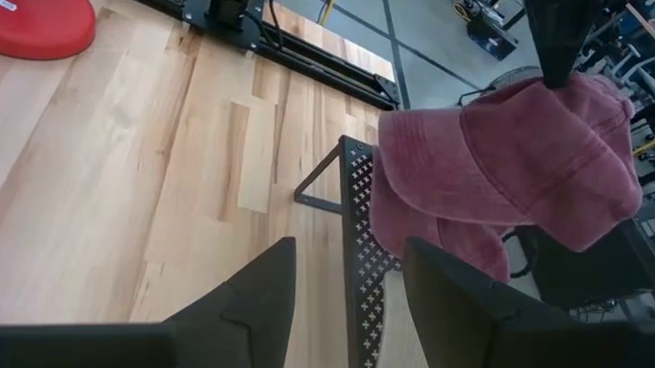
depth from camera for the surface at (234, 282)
I'd estimate 7.2 cm.

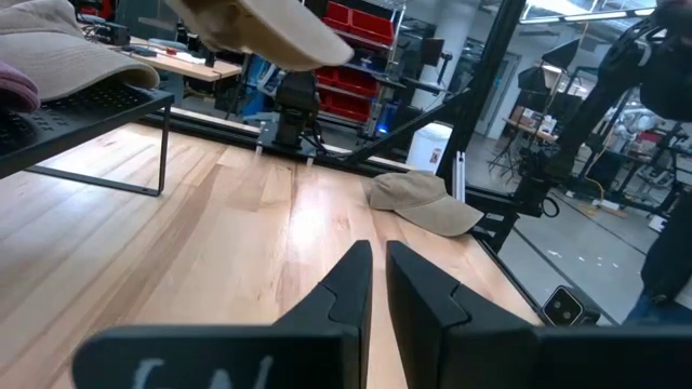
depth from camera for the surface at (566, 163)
I'd estimate 84.1 cm.

